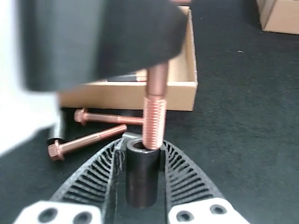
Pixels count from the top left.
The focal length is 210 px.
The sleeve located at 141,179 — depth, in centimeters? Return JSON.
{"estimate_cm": 12.0}
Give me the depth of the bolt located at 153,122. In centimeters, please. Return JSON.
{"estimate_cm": 11.2}
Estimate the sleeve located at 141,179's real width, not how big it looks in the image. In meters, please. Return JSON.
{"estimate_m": 0.019}
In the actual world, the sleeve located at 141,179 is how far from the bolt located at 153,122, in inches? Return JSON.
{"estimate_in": 1.4}
